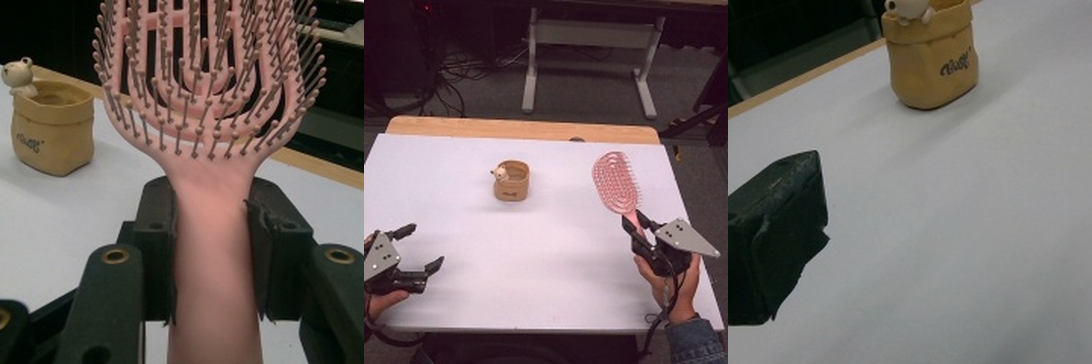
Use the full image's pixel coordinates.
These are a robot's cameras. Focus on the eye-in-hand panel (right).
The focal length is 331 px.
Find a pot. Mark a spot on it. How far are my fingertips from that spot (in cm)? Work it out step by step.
Where the fingertips would meet: at (971, 187), depth ≈ 11.2 cm
Pot: at (931, 58), depth ≈ 27.0 cm
Forward = object depth - fingertip depth = 27.0 - 11.2 = 15.8 cm
Right of the fingertips ≈ -1.8 cm
Down from the fingertips ≈ -10.4 cm
Straight-line distance = sqrt(forward^2 + right^2 + down^2) = sqrt(15.8^2 + (-1.8)^2 + (-10.4)^2) = 19.0 cm
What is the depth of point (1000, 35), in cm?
41.9
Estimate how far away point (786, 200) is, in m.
0.076
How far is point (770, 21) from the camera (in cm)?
154.0
